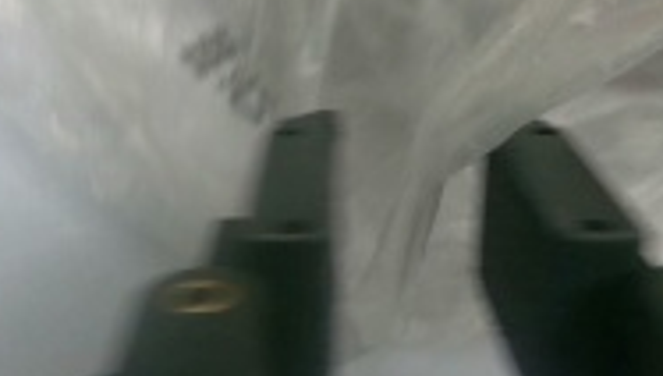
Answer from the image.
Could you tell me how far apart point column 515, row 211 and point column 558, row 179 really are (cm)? 0.6 cm
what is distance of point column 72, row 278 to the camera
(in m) 0.131 m
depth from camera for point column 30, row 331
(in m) 0.125 m
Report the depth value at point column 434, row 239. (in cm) 13.9 cm
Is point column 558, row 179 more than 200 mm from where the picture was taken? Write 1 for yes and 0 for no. 0
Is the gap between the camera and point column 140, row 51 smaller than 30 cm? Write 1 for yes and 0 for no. 1
